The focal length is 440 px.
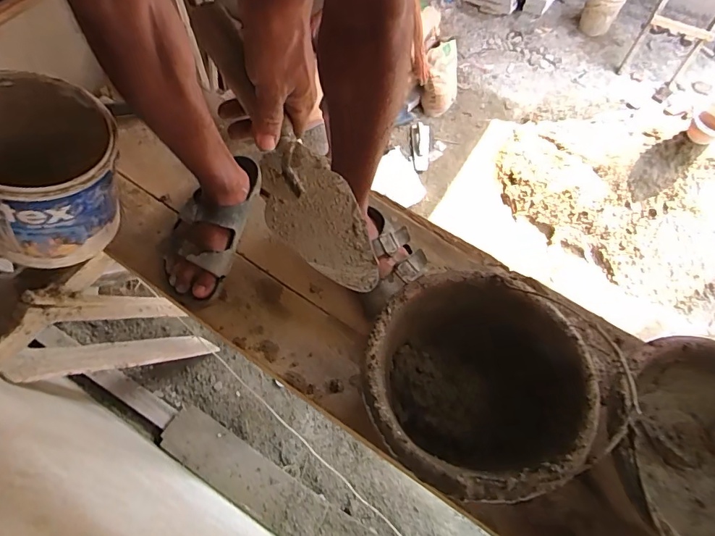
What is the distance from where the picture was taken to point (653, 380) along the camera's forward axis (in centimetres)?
53.4

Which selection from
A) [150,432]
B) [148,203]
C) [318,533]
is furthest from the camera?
[150,432]

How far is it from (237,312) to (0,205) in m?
0.31

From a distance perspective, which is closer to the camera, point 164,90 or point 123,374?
point 164,90

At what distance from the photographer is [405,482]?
230.4 cm

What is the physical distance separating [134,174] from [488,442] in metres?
0.71

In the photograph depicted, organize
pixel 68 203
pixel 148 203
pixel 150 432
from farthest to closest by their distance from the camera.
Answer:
pixel 150 432 > pixel 148 203 > pixel 68 203

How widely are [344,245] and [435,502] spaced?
2.22 meters

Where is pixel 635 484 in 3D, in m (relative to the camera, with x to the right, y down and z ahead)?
(0.277, 0.216, 0.444)

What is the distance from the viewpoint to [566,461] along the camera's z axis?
44.6cm

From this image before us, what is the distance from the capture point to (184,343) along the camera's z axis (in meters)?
2.37

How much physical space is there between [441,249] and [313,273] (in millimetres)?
216

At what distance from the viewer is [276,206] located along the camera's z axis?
418 mm

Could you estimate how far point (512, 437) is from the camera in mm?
542

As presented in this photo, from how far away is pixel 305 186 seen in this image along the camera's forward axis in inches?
16.90

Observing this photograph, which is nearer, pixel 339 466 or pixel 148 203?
pixel 148 203

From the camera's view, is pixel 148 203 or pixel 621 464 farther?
pixel 148 203

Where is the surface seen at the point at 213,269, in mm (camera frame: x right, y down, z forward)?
(-219, 2, 674)

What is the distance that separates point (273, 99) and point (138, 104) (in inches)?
9.66

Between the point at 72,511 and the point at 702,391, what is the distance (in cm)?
98.3

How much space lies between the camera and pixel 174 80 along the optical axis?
49.1 cm

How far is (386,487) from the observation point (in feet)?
7.53

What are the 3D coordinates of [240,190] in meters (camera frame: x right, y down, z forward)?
(-0.188, -0.125, 0.713)
